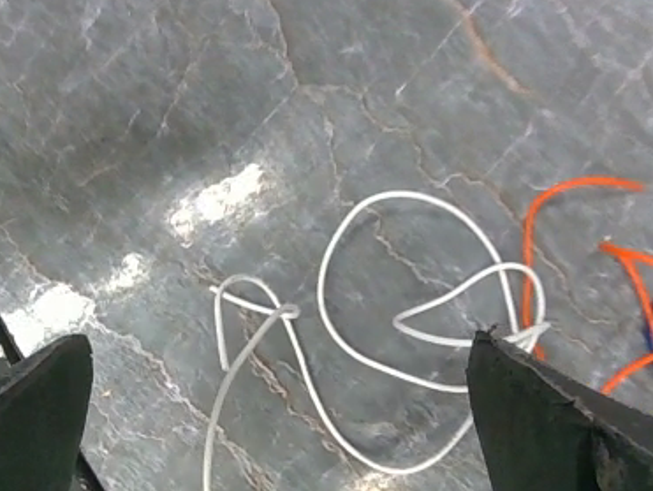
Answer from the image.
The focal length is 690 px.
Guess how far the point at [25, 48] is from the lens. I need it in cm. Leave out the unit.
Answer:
22.4
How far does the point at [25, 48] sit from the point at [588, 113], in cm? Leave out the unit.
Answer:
18.6
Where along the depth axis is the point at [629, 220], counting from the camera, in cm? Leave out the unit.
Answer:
22.7
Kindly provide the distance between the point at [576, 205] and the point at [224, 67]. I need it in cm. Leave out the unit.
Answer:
12.3
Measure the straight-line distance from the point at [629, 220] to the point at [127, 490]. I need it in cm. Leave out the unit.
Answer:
18.3
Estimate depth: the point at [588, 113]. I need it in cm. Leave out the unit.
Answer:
23.0
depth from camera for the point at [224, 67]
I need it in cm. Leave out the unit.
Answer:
22.6
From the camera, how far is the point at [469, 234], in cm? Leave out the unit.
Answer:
22.4
